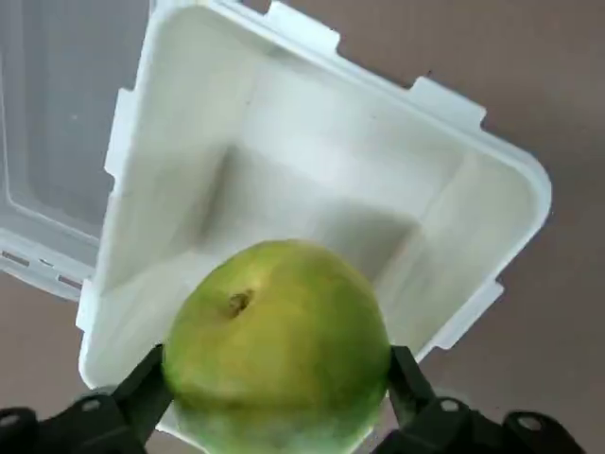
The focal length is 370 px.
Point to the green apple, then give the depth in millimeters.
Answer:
column 281, row 349, 110 mm
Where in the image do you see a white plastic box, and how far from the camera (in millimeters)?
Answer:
column 311, row 179, 238 mm
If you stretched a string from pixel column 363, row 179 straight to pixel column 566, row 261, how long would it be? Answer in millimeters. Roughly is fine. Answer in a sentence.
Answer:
In the real scene, pixel column 363, row 179 and pixel column 566, row 261 are separated by 135 mm, point to point.
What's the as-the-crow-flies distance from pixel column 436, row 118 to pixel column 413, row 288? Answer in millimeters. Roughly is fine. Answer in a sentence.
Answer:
The distance of pixel column 436, row 118 from pixel column 413, row 288 is about 110 mm.
